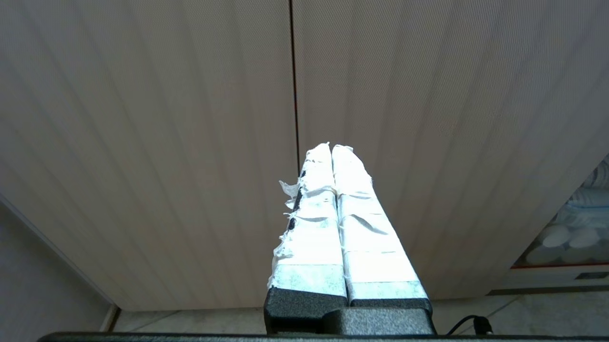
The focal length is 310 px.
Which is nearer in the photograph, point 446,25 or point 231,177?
point 446,25

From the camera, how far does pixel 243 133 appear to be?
0.37 meters

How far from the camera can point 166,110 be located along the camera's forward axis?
13.51 inches

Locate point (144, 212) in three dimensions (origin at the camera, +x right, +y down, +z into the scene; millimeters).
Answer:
(-244, 54, 466)

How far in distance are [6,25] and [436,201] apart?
0.54 metres

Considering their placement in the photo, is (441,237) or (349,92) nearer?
(349,92)

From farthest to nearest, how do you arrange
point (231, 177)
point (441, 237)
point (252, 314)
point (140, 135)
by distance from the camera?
1. point (252, 314)
2. point (441, 237)
3. point (231, 177)
4. point (140, 135)

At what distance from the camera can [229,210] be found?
0.47m

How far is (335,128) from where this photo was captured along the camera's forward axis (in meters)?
0.37

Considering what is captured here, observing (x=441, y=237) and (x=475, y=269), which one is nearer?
(x=441, y=237)

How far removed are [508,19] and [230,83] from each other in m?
0.28

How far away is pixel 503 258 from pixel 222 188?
544 mm

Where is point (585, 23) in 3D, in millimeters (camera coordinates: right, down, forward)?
(266, -147, 292)

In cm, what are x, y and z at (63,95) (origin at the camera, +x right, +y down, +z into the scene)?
(-26.1, -8.8, 32.8)

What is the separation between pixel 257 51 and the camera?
30.0 cm

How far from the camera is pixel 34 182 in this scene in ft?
1.38

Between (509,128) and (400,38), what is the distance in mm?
191

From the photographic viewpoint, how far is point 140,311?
0.74 metres

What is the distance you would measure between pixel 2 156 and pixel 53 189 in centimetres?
6.8

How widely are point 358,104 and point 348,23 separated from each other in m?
0.09

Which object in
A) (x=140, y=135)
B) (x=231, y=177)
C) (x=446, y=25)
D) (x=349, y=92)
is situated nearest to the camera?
(x=446, y=25)

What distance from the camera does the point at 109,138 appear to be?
1.214 feet

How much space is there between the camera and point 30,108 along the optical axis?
0.34 metres
